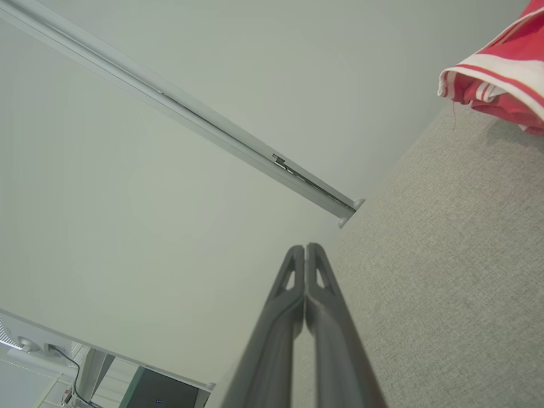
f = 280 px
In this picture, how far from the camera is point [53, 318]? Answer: 1075 mm
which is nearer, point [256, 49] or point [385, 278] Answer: Point [385, 278]
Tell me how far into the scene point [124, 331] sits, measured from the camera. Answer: 1074 mm
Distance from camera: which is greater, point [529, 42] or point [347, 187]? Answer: Point [347, 187]
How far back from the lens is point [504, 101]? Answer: 181 mm
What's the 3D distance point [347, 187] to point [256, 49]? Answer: 393 mm
